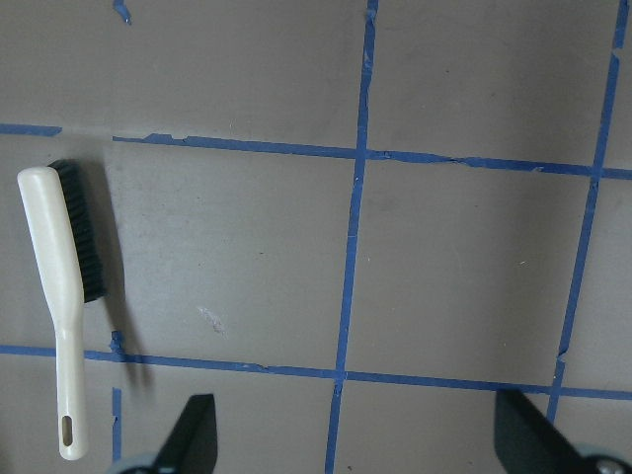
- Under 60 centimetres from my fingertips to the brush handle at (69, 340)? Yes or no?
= Yes.
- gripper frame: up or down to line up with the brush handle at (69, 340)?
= Down.
